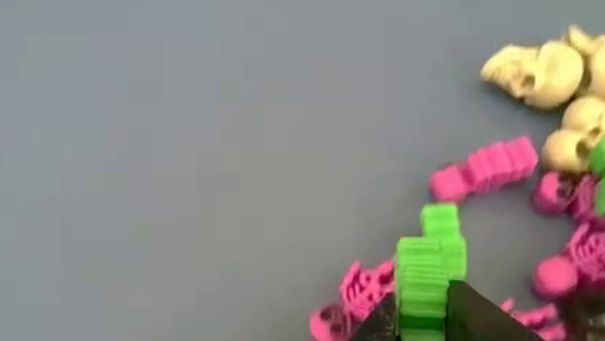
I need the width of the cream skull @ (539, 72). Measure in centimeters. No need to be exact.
The cream skull @ (539, 72): about 3cm.
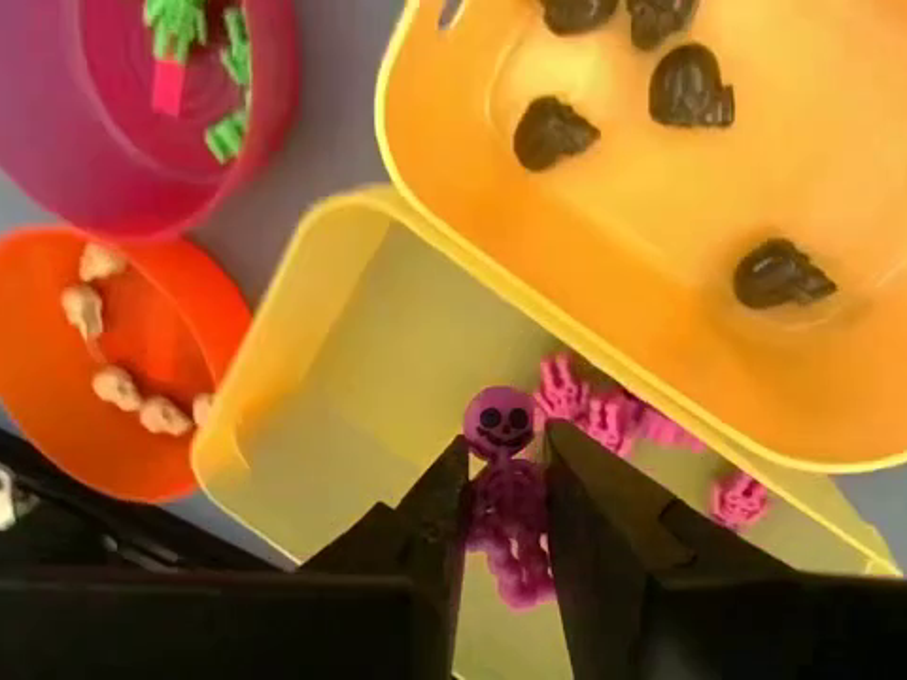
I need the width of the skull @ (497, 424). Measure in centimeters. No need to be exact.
The skull @ (497, 424): about 1cm.
